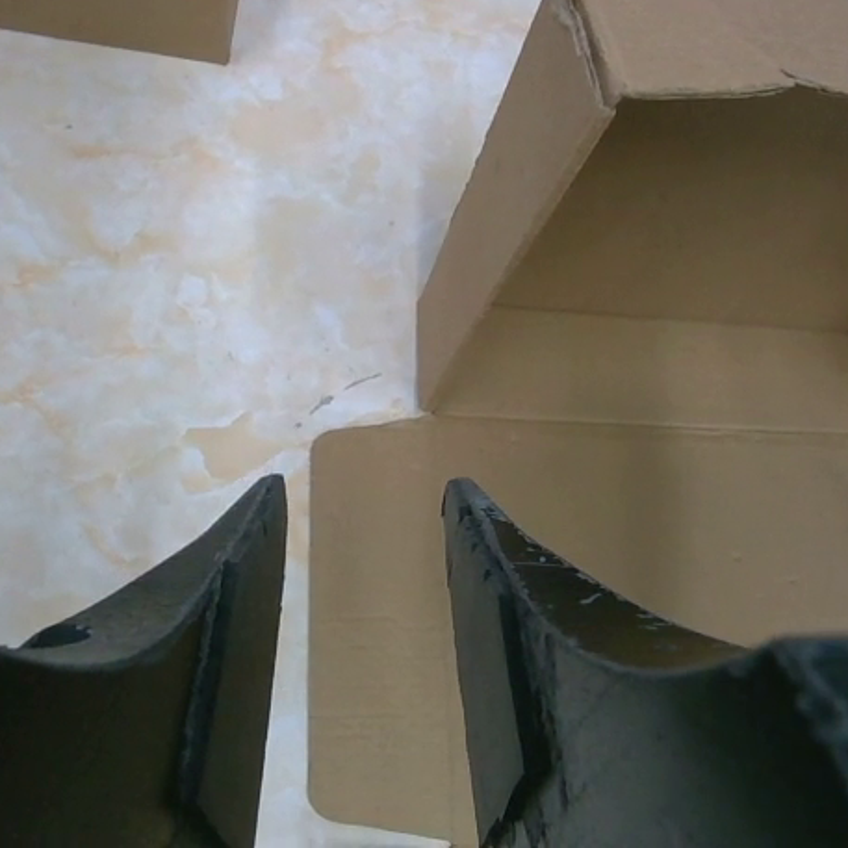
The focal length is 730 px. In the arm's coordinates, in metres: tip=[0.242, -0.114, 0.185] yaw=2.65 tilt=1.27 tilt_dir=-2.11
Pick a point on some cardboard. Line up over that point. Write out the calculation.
Cardboard: pixel (156, 4)
Spot straight below the gripper: (311, 602)
Error right in the image ~ -0.091 m
Error up in the image ~ 0.278 m
Image right, in the arm's axes = (cos(yaw), sin(yaw)) = (cos(2.65), sin(2.65)) = (-0.882, 0.472)
Image up, in the arm's axes = (-sin(yaw), cos(yaw)) = (-0.472, -0.882)
Move = error right * image right + error up * image up = -0.091 * (-0.882, 0.472) + 0.278 * (-0.472, -0.882) = (-0.051, -0.288) m
Target = tip + move = (0.242, -0.114) + (-0.051, -0.288) = (0.191, -0.402) m
Distance to move = sqrt((-0.051)**2 + (-0.288)**2) = 0.292 m
Lined up before moving (within 0.02 m)? 0.292 >= 0.02, so no
